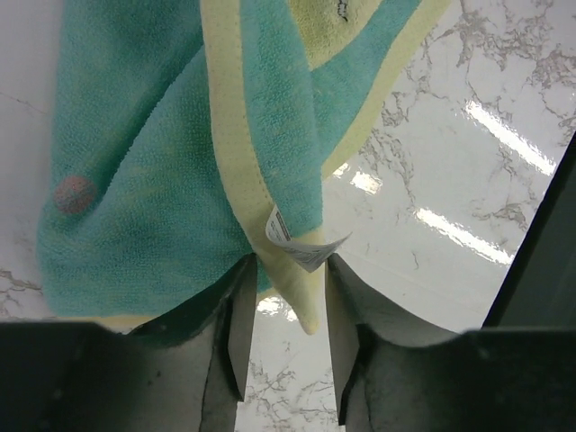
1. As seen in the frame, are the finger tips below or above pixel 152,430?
above
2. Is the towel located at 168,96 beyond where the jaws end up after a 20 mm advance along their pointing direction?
yes
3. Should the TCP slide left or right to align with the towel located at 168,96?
left
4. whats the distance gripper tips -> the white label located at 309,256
16 mm
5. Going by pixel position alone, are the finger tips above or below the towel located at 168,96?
below
